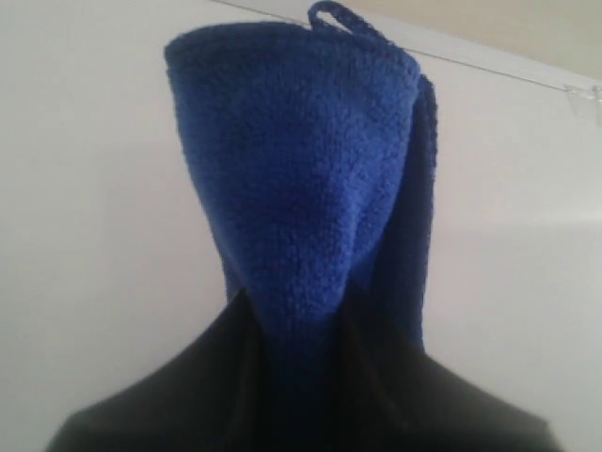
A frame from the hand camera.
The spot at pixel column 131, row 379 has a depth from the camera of 16 cm.
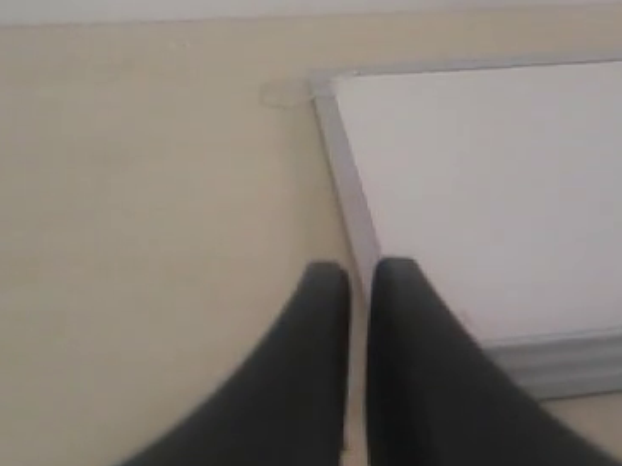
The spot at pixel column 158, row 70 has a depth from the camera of 60 cm.
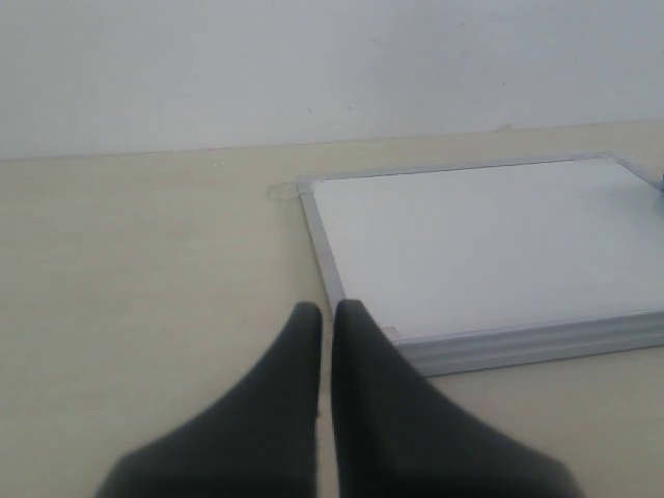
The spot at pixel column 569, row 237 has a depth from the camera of 49 cm.
